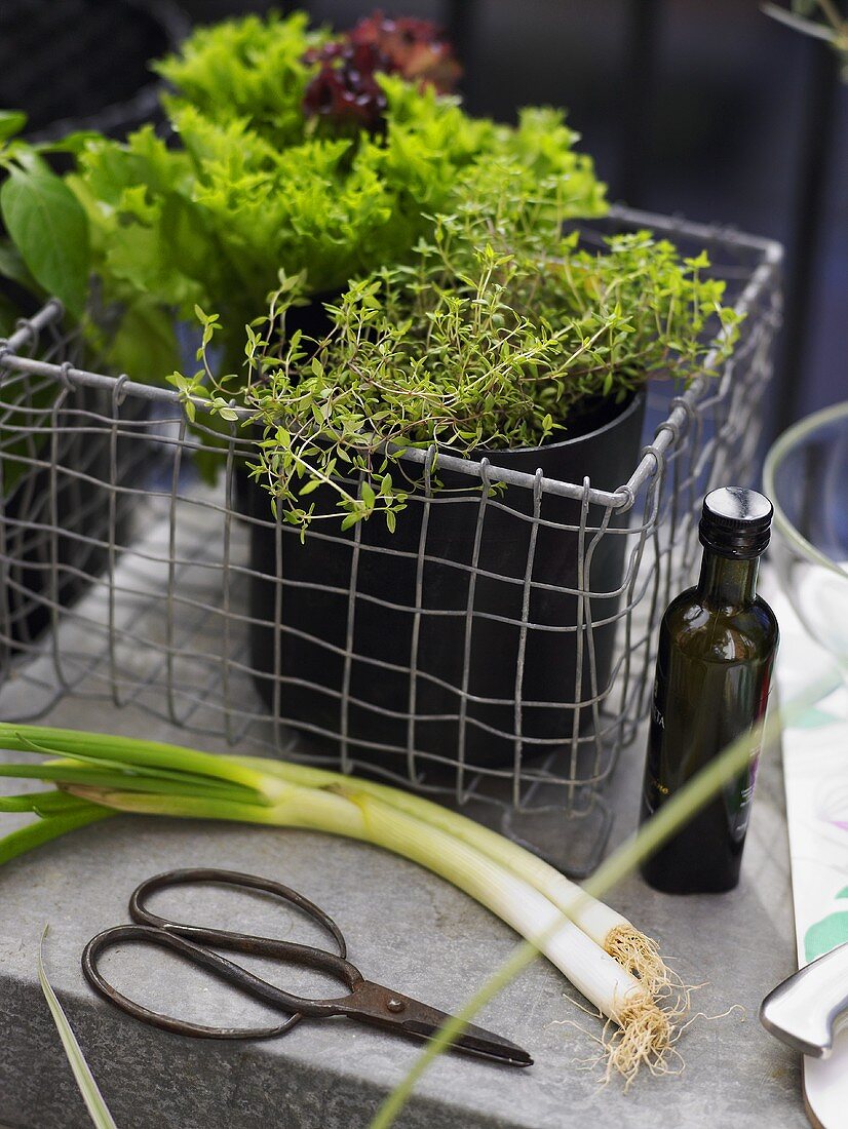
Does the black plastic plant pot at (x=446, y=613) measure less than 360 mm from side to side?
yes
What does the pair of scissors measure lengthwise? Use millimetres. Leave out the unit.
170
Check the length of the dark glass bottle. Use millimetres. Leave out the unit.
158
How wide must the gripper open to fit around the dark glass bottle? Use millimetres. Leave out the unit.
43
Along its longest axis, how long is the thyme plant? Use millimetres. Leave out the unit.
214
